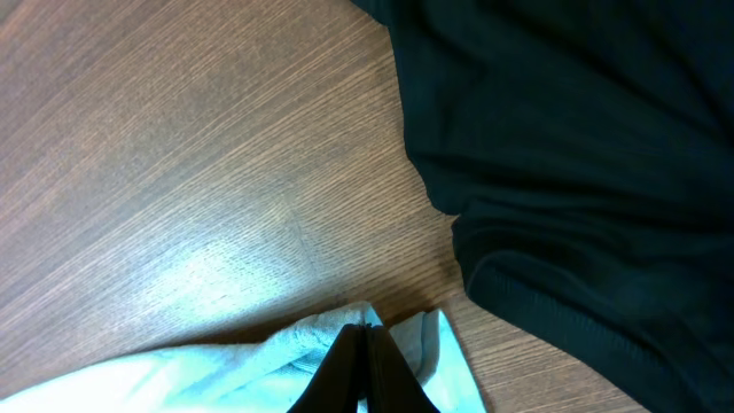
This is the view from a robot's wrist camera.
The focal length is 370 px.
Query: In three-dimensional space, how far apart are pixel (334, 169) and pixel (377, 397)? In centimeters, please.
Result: approx. 17 cm
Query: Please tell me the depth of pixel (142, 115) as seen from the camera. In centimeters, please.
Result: approx. 28 cm
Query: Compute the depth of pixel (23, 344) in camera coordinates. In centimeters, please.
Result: approx. 32 cm
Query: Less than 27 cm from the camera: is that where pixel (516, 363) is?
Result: yes
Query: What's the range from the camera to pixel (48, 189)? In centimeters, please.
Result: approx. 31 cm
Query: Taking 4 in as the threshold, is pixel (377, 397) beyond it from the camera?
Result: no
